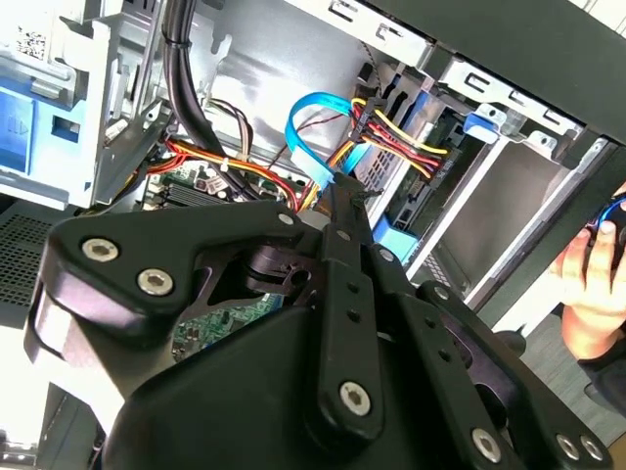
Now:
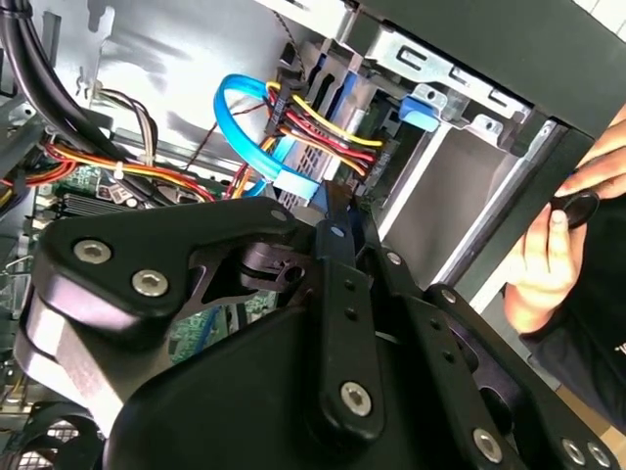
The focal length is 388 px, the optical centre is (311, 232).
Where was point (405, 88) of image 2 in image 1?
[469, 106]
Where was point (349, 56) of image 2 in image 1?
[422, 78]
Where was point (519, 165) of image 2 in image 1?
[571, 177]
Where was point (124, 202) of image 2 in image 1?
[216, 193]
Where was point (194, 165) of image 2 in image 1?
[275, 166]
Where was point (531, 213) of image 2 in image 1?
[580, 221]
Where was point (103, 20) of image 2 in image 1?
[222, 44]
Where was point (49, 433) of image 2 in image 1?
hidden
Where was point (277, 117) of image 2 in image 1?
[361, 127]
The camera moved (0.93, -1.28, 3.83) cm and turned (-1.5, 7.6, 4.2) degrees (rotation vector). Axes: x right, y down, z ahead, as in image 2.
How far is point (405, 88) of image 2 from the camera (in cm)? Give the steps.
Same point in image 1: (469, 106)
Lens distortion: small
Without the rotation = (469, 106) rotated by (1.5, -7.6, -4.2) degrees = (403, 91)
Disparity in y = 91 - 88 = 3 px, too small to triangulate
Depth ≈ 16.9 cm
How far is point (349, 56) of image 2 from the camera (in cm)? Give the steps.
Same point in image 1: (422, 78)
Lens distortion: small
Without the rotation = (422, 78) rotated by (1.5, -7.6, -4.2) degrees = (357, 65)
Disparity in y = 65 - 56 = 9 px, too small to triangulate
Depth ≈ 20.6 cm
